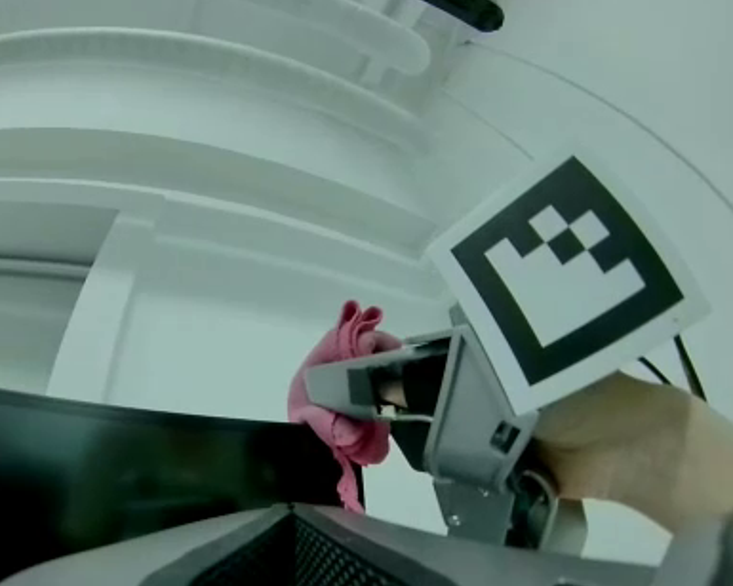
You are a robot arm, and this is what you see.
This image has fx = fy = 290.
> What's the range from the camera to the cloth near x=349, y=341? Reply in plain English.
The cloth near x=349, y=341 sits 191 millimetres from the camera.
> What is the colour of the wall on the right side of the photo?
The wall is white.
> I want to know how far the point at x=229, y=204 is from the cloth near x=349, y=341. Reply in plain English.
The cloth near x=349, y=341 lies at a distance from the point at x=229, y=204 of about 755 millimetres.
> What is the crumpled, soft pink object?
It is a piece of cloth.
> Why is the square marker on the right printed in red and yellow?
It is black and white.
